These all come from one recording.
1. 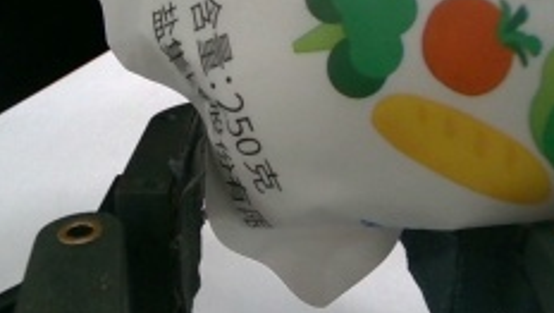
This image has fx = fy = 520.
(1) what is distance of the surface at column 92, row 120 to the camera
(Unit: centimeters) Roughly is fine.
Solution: 35
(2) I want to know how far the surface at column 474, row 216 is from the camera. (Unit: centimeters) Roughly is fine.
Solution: 7
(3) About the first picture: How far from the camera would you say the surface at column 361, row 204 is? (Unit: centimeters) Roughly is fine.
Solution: 8
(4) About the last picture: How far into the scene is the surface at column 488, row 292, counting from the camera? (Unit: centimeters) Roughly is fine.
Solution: 8
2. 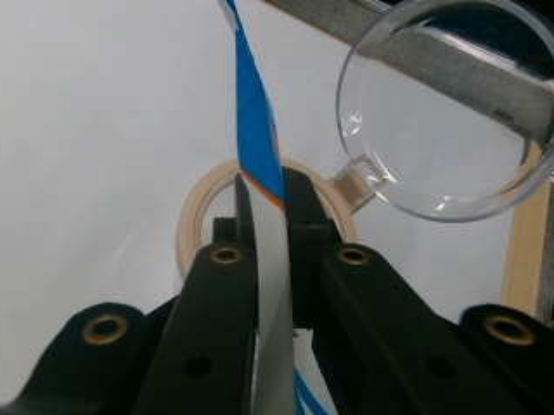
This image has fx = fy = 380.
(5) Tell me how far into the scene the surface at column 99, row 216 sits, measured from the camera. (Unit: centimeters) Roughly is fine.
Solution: 24
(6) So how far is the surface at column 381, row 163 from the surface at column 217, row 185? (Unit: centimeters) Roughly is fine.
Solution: 7
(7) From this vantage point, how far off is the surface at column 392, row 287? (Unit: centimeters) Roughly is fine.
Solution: 7
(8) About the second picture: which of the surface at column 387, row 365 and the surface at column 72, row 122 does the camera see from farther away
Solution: surface at column 72, row 122
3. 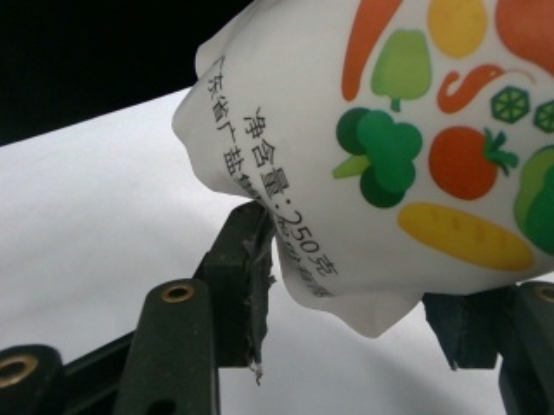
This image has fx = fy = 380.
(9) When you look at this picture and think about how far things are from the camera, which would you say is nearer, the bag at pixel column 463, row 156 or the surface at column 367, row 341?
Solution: bag at pixel column 463, row 156
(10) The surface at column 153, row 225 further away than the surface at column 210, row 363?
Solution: Yes
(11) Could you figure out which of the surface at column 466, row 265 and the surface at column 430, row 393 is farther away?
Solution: surface at column 430, row 393
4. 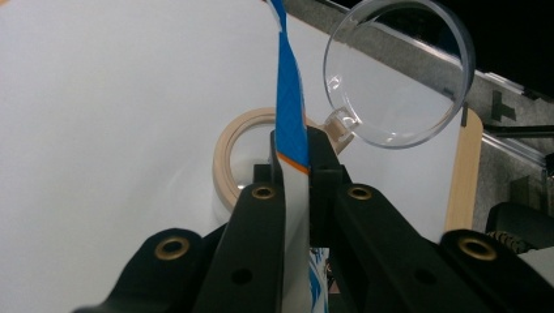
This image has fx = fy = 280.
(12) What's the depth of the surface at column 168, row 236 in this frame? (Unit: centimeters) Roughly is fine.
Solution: 6
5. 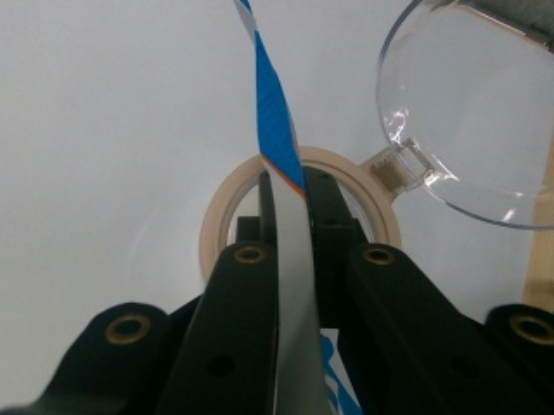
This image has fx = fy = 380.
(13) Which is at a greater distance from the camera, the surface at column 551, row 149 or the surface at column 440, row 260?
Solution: surface at column 551, row 149
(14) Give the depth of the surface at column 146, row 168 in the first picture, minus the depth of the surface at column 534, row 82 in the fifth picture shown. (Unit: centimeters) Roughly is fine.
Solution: -22
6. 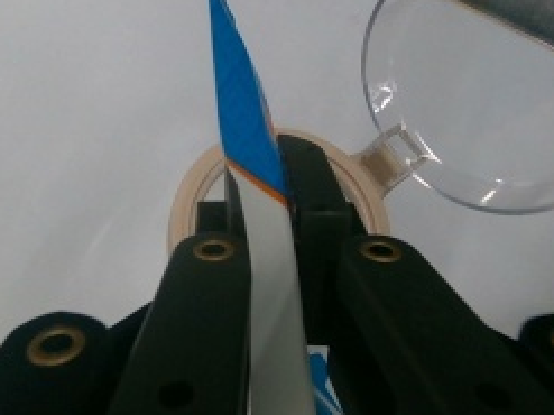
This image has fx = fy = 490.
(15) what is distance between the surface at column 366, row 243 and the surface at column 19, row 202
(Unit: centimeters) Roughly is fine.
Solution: 22
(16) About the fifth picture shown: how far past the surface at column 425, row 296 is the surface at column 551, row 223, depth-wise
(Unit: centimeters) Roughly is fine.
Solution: 5
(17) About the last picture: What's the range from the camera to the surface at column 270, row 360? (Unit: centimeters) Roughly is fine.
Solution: 8
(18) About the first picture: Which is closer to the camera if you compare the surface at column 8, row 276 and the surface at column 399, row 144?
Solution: surface at column 399, row 144
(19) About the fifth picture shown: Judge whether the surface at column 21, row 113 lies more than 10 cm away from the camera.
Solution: Yes
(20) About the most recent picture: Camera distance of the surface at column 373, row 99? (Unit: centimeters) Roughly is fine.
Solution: 17
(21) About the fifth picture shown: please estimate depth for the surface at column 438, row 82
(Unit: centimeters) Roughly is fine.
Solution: 29
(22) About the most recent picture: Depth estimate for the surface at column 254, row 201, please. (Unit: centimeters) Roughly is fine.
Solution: 9
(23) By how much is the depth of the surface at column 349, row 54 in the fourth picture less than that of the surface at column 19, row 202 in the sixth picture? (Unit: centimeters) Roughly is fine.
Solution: 8
